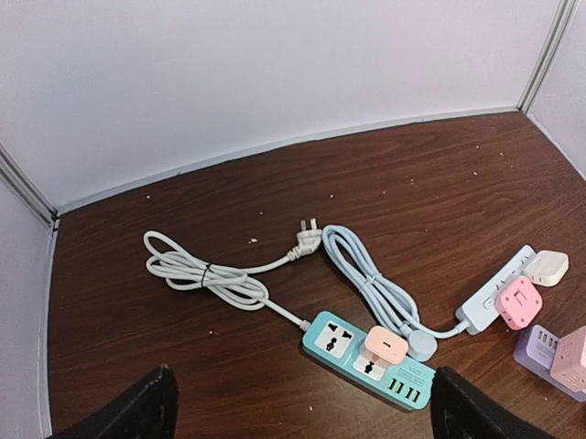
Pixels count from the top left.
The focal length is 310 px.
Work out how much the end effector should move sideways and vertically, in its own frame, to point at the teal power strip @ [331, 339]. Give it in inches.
right 1.2 inches, then down 6.2 inches
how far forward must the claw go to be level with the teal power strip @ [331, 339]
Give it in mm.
around 182 millimetres
